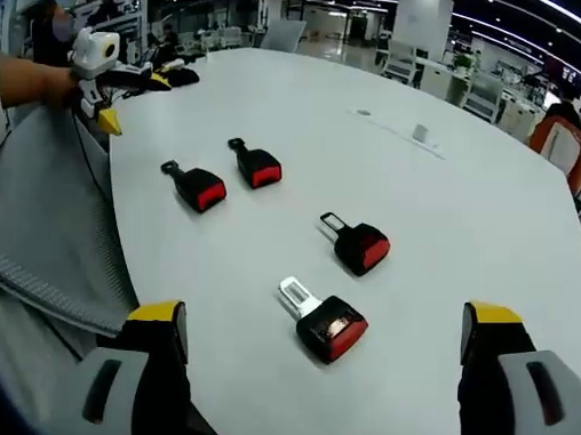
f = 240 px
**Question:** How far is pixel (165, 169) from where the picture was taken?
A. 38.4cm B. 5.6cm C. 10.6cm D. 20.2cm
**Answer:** A. 38.4cm

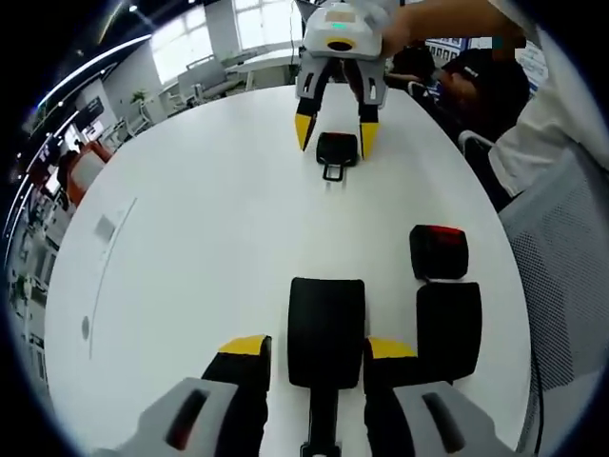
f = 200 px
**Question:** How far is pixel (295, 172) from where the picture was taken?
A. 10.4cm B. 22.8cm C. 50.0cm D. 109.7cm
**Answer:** B. 22.8cm

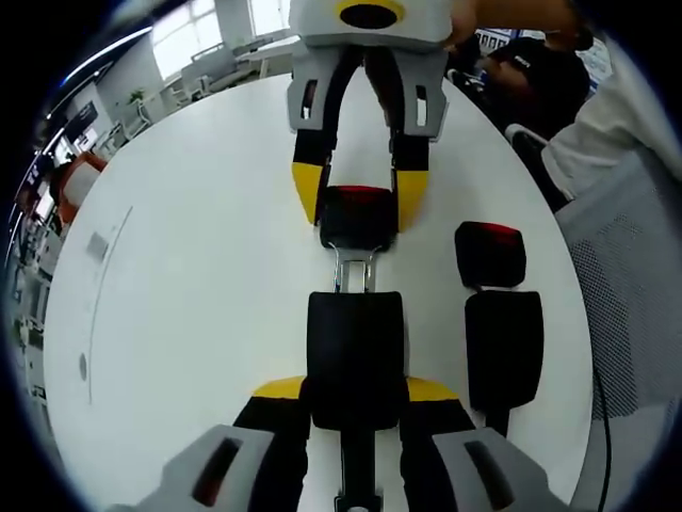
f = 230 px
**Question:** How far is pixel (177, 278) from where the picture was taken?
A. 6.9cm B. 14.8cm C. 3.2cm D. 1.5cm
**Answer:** B. 14.8cm

